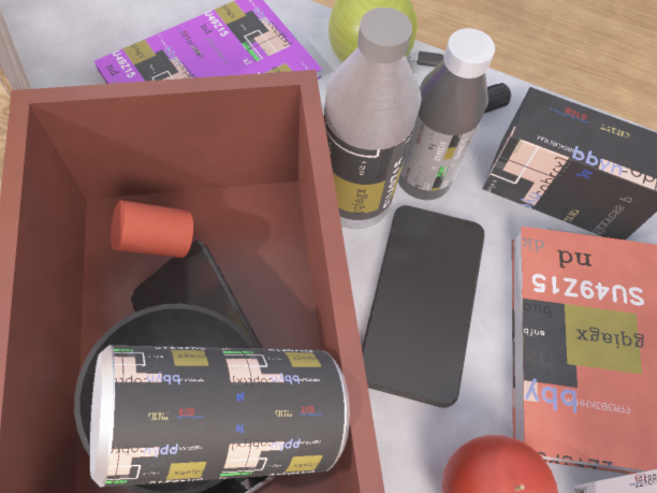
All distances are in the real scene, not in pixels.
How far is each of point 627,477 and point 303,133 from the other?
0.972 ft

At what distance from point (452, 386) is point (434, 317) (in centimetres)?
5.4

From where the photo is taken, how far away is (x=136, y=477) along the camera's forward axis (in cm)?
26.4

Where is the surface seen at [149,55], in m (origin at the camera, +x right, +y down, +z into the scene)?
(-0.164, -0.175, 0.549)

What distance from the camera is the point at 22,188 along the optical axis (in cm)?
35.4

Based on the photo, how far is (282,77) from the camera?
404 millimetres

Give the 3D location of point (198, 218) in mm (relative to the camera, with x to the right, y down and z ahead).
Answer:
(-107, -23, 484)

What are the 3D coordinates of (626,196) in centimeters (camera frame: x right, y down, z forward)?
(22.4, -3.8, 45.1)

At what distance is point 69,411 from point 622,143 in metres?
0.443

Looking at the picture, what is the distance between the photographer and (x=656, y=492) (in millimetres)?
316

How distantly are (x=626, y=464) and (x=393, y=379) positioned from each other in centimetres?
16.4

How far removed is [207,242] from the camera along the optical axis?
475 millimetres

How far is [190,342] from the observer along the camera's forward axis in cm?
36.6

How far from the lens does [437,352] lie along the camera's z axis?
438 mm

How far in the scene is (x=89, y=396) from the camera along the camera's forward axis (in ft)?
1.092

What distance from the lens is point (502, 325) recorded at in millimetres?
460
